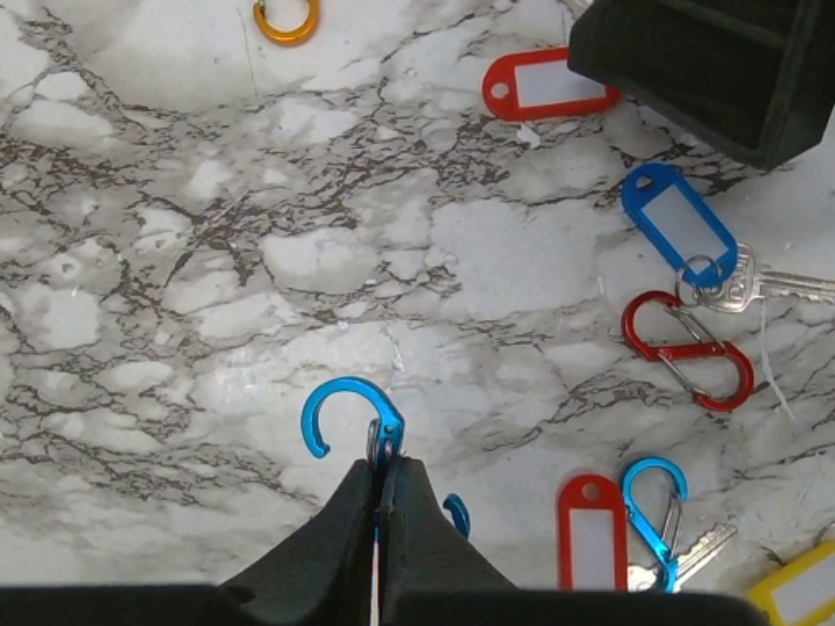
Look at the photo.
Any idea how wide the blue-tagged key @ (665,206) is?
0.022 metres
What's the physical length of the blue-tagged key @ (665,206)?
0.048 metres
distance from the blue metal carabiner clip @ (651,463) to the yellow plastic tag @ (819,582)?
0.070 metres
